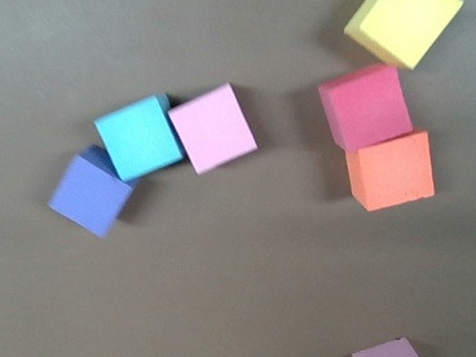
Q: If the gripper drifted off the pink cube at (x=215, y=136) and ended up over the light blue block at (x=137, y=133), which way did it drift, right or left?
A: left
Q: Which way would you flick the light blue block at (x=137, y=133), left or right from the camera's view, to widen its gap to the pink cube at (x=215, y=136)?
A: left
